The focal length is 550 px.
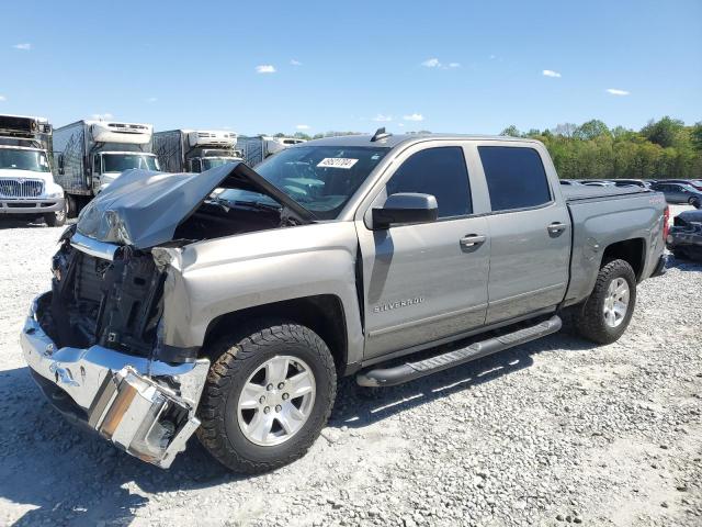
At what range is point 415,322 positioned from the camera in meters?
3.58

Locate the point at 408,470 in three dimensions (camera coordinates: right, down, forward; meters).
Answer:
(0.33, 1.19, 3.14)

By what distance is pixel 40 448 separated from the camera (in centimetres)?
326

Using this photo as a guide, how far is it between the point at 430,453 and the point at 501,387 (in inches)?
49.5

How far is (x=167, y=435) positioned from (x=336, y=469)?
40.9 inches

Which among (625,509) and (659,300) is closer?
(625,509)

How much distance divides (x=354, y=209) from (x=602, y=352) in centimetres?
324

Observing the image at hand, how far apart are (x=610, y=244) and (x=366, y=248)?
117 inches

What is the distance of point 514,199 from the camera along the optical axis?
4312 mm

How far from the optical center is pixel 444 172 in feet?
12.8

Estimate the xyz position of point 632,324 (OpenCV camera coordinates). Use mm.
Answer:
(3142, 680, 6109)

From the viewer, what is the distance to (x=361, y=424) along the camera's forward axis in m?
3.67

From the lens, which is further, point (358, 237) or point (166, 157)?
point (166, 157)

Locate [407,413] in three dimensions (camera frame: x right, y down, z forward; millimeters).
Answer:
(396, 1049, 3832)

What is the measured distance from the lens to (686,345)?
215 inches

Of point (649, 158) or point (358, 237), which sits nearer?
point (358, 237)

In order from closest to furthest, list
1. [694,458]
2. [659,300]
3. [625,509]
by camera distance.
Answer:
[625,509] → [694,458] → [659,300]

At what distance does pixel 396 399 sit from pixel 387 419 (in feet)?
1.10

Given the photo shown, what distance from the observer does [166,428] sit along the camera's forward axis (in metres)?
2.55

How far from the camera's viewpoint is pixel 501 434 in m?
3.59

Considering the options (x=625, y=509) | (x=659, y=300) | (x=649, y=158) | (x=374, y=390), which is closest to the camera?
(x=625, y=509)

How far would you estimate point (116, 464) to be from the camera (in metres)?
3.11

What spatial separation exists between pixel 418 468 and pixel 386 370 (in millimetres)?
602
